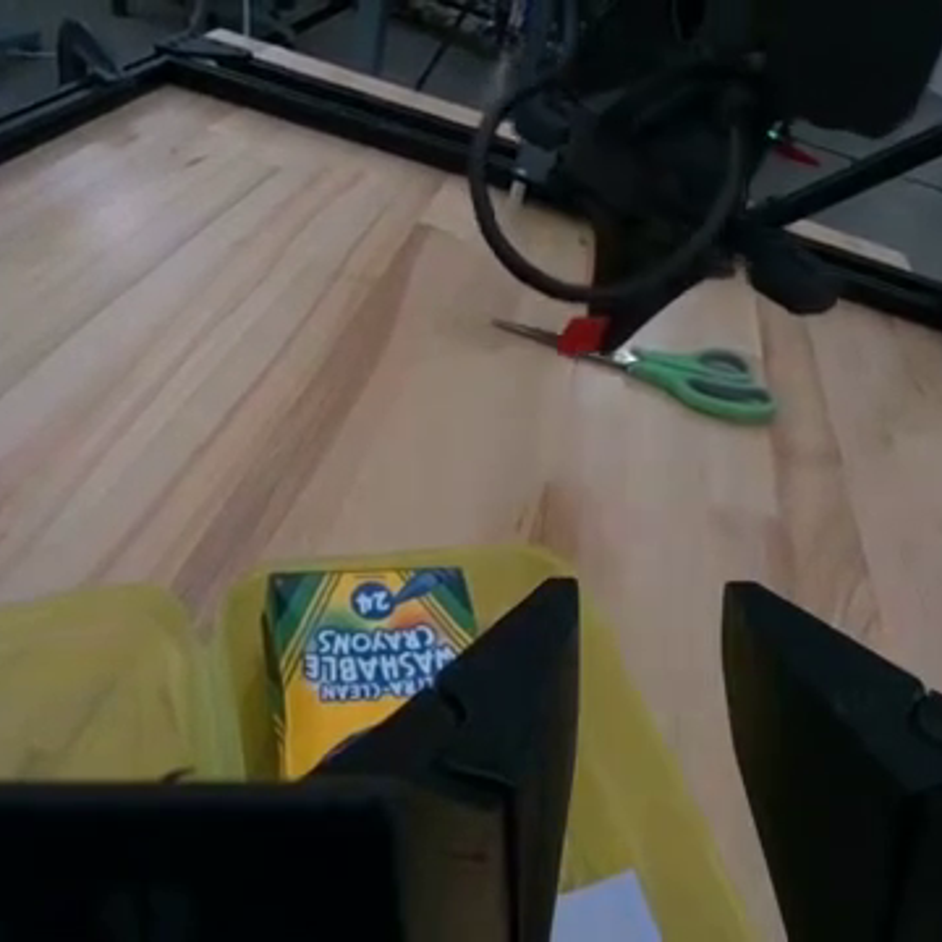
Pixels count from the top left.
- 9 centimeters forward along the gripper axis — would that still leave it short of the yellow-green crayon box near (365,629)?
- Yes.
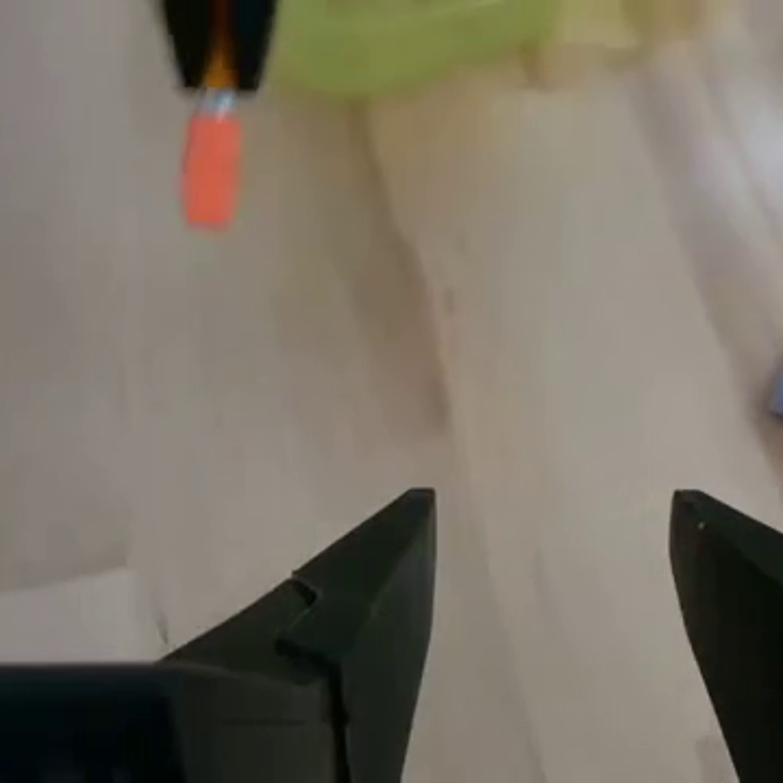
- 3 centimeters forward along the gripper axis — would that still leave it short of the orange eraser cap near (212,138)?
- Yes.
